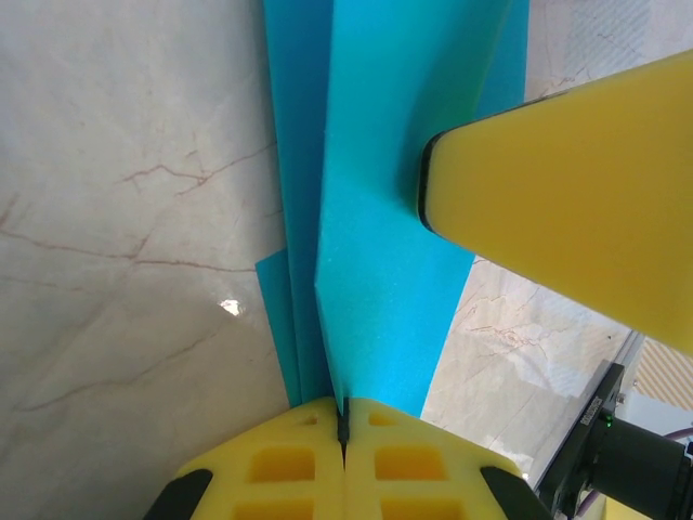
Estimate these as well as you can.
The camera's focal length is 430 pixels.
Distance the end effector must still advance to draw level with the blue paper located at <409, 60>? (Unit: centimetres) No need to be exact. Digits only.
2
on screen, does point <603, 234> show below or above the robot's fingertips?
above
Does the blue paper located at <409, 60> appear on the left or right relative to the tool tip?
right
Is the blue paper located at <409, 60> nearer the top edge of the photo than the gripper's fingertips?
yes
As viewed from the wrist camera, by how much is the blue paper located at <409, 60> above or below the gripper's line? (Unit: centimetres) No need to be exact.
up 7
